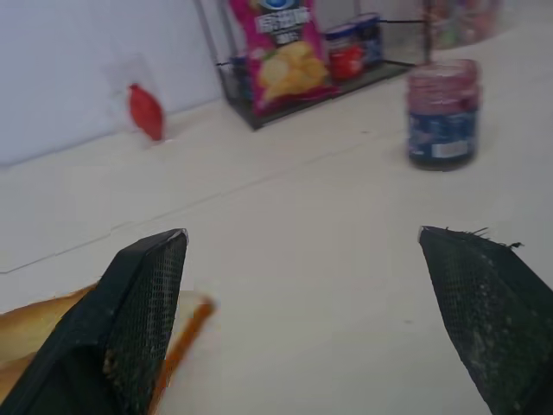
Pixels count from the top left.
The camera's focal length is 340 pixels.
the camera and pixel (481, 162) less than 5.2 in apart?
no
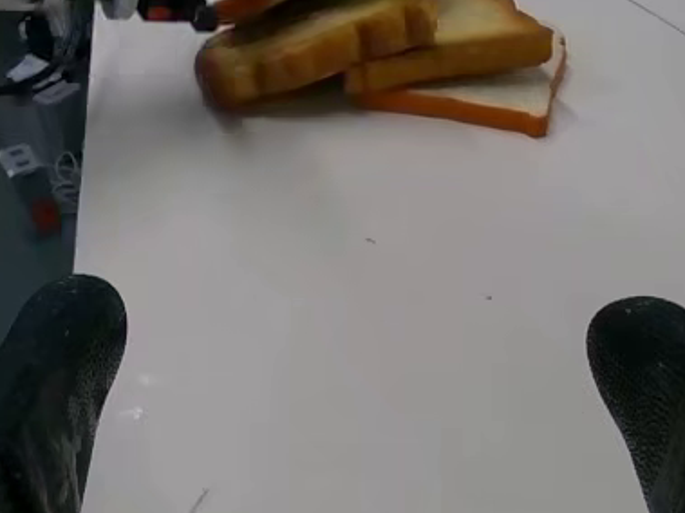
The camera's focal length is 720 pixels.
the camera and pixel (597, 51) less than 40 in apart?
yes
